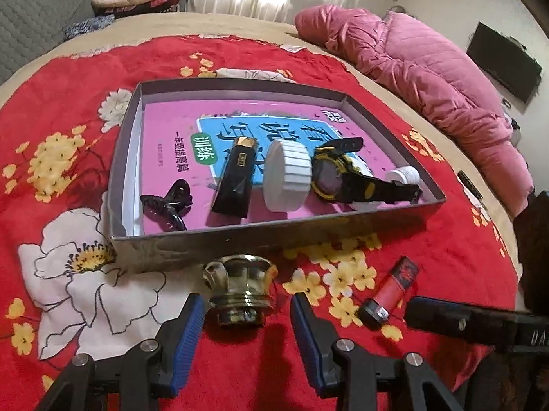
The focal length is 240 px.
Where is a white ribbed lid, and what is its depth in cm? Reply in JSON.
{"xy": [288, 175], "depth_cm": 13.6}
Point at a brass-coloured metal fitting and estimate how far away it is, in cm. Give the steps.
Position in the image: (240, 290)
Edge pixels: (239, 326), (240, 254)
Apparent size = √((240 − 239)² + (326 − 254)²) = 72 px
Physical size ≈ 3.7 cm
Depth = focal length × physical size ÷ apparent size = 240 × 3.7 ÷ 72 = 12.3 cm
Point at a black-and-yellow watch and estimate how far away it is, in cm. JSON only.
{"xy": [345, 177], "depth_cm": 15.9}
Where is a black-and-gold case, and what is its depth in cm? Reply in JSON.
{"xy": [235, 177], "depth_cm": 15.9}
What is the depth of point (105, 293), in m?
0.11
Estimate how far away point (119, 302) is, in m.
0.11
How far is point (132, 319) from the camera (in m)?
0.11
